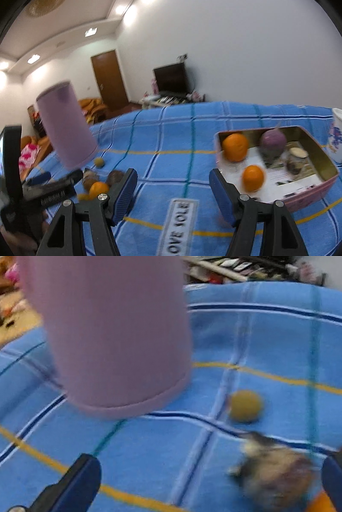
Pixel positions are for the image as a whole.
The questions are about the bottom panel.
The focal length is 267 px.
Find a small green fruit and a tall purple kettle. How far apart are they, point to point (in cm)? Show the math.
Small green fruit: at (245, 405), depth ≈ 20.2 cm
Tall purple kettle: at (105, 270), depth ≈ 15.0 cm
Gap across the image ≈ 12.9 cm
Depth gap = 20.2 - 15.0 = 5.2 cm
Straight-line distance = sqrt(gap across the image^2 + depth gap^2) = sqrt(12.9^2 + 5.2^2) = 13.9 cm
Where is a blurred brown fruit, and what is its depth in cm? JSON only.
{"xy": [276, 476], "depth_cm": 13.3}
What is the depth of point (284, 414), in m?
0.210
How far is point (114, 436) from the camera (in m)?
0.197
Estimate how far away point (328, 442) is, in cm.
18.3
